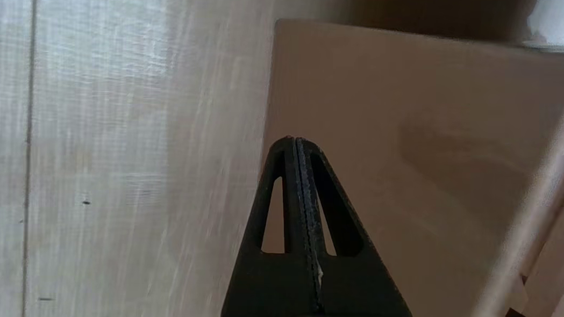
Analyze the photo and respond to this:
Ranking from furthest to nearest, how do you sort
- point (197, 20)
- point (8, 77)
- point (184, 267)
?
1. point (184, 267)
2. point (197, 20)
3. point (8, 77)

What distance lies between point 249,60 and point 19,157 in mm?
102

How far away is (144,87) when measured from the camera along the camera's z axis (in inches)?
5.47

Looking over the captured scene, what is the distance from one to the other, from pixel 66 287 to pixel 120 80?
9.5cm

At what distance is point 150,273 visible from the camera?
0.575ft

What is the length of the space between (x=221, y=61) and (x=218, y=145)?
41 mm

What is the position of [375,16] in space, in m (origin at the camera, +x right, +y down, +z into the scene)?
(0.055, -0.084, 0.212)

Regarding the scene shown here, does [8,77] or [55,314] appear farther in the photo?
[55,314]

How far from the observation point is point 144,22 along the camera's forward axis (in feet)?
0.427

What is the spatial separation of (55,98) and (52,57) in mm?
14

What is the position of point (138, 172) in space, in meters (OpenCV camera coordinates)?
(-0.063, 0.006, 0.151)

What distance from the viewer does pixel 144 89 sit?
0.139 meters

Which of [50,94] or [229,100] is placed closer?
[50,94]

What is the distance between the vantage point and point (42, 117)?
0.391 feet

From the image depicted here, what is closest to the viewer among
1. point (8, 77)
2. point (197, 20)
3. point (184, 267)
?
point (8, 77)

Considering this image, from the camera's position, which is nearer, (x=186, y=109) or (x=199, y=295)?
(x=186, y=109)

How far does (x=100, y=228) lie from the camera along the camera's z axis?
0.148m

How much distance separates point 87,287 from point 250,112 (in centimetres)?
11.2

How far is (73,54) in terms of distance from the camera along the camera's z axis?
11.9 centimetres

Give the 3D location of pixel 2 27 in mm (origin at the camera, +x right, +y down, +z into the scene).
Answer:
(-86, -40, 103)

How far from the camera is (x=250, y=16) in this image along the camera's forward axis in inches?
6.22

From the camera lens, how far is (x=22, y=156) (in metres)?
0.119

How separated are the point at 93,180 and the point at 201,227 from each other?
0.064 meters
